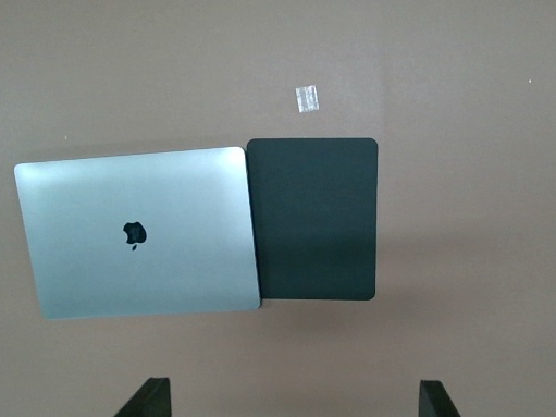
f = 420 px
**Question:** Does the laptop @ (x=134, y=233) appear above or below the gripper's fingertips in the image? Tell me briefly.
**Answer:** In the image, the laptop @ (x=134, y=233) is above the gripper's fingertips.

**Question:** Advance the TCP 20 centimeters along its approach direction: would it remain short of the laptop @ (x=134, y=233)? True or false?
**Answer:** True.

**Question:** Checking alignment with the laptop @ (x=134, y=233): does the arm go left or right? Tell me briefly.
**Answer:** To line up with the laptop @ (x=134, y=233), the gripper must shift left.

